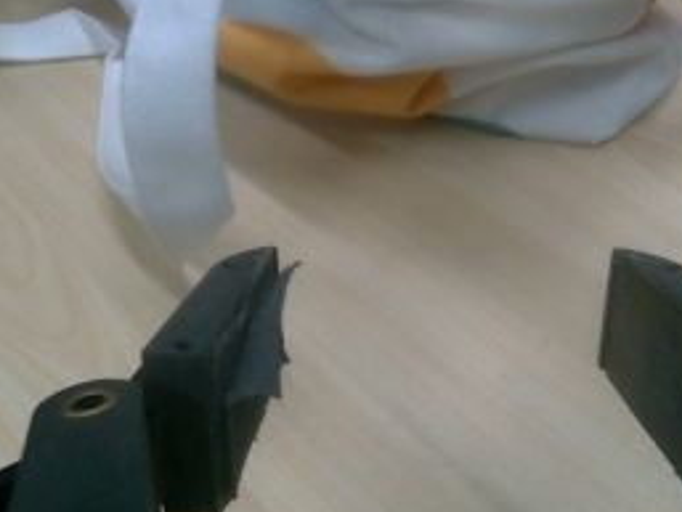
If you measured straight from point [51, 83] to the bag at [465, 9] with a ruler, what would you get (cm)? about 19.9 centimetres
Is it the case that the bag at [465, 9] is closer to the camera than the strap at [163, 102]? nope
What depth would a depth sensor at the camera report for point [51, 83] (cm)? about 27.5 centimetres
Work out how much farther point [638, 115] lies from the camera than point [306, 383] does. Measure in cm. about 4.9 centimetres
distance camera point [380, 75]
Measure in cm. about 18.8 centimetres
